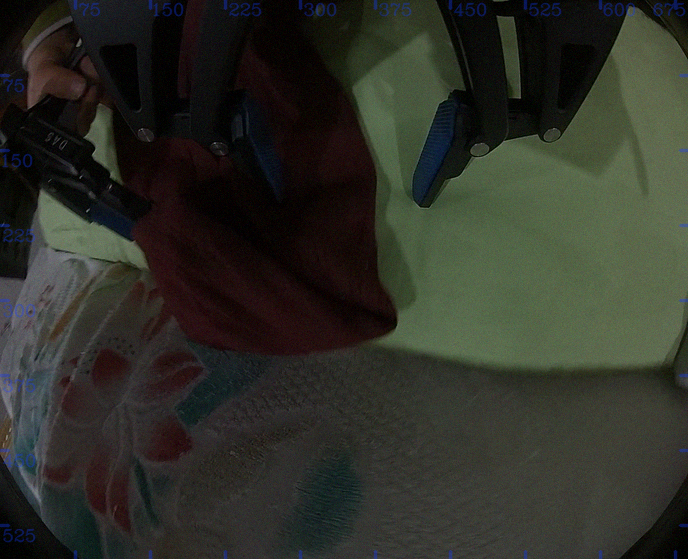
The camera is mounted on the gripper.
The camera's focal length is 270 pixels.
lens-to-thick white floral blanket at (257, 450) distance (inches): 4.1
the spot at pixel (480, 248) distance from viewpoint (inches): 4.6
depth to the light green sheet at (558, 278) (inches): 4.2
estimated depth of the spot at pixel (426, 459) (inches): 3.9
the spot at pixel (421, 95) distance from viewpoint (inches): 4.0
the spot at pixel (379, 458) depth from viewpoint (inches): 4.0
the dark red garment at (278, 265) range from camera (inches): 4.1
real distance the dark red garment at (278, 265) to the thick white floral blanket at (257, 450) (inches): 3.6
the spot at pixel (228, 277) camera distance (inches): 3.9
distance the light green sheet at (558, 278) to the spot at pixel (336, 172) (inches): 4.9
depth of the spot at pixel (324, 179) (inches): 4.6
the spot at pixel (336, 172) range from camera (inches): 4.6
